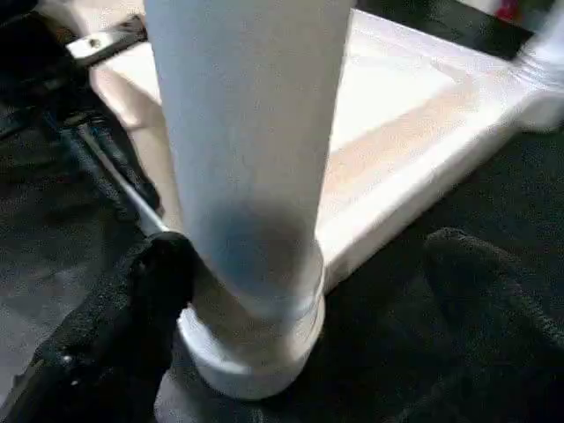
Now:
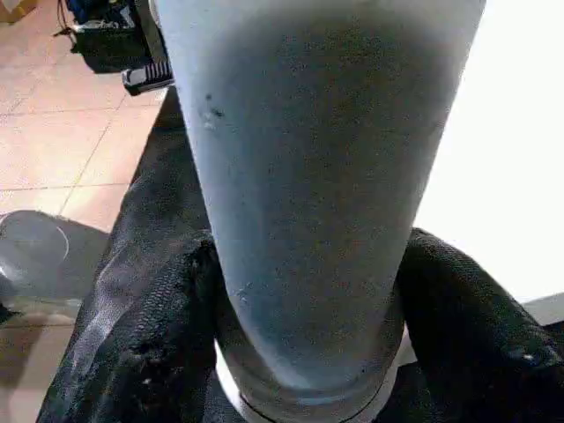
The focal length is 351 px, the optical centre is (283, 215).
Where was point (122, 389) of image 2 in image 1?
on the gripper
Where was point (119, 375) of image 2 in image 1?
on the gripper
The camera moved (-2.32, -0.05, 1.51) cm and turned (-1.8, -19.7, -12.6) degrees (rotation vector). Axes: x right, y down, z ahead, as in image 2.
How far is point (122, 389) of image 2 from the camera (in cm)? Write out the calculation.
Same point in image 1: it moves with the camera, so can't triangulate
Depth: about 5.7 cm
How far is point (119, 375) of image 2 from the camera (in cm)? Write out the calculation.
Same point in image 1: it moves with the camera, so can't triangulate
Depth: about 5.8 cm
